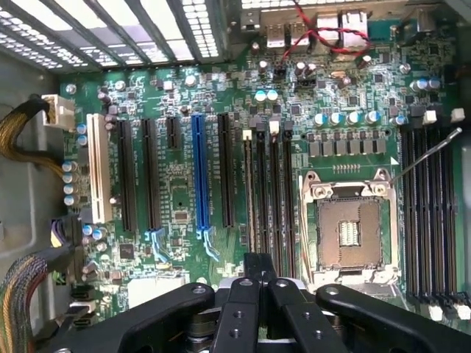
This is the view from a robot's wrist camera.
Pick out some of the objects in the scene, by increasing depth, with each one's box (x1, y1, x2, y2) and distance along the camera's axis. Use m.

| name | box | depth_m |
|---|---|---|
| multicolored cable bundle | [0, 254, 48, 353] | 0.163 |
| red wire | [26, 274, 47, 310] | 0.168 |
| multicolored cable bundle | [0, 96, 63, 176] | 0.172 |
| red wire | [283, 0, 371, 60] | 0.202 |
| green motherboard | [60, 21, 459, 318] | 0.234 |

